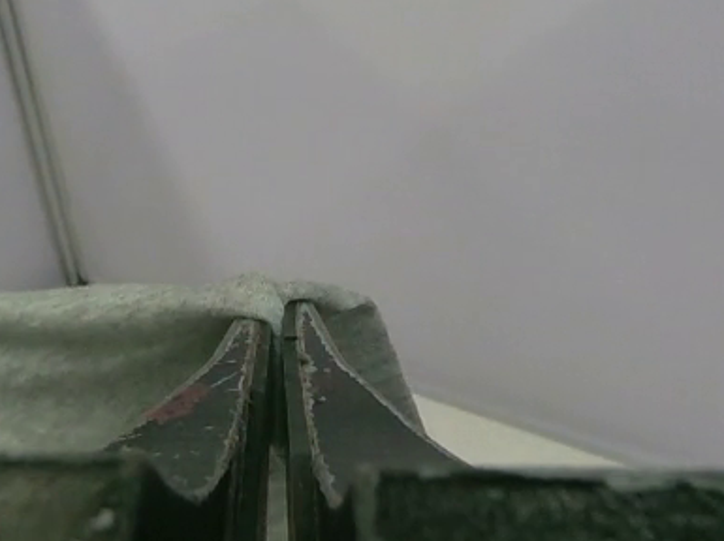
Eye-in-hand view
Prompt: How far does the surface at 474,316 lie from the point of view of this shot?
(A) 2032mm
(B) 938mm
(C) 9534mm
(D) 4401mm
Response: B

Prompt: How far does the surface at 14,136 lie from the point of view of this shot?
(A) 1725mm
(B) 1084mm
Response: B

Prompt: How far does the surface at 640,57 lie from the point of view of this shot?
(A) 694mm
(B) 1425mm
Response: A

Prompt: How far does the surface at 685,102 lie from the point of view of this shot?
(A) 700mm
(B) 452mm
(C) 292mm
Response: A

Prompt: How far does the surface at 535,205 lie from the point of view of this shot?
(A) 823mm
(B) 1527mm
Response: A

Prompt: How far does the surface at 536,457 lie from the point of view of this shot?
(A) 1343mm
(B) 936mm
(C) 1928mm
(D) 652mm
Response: B

